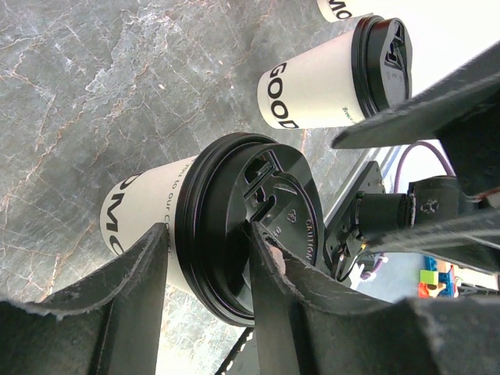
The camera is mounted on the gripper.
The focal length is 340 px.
How much space is there between your fingertips and the coffee cup at pixel (343, 81)?
I estimate 18.0 centimetres.
Which way should the end effector shift to line up with the black lid at pixel (382, 52), left or right?
Right, no doubt.
Moving forward 35 centimetres along where it's aimed, does the hand stay short of the black lid at pixel (382, 52)? Yes or no?
no
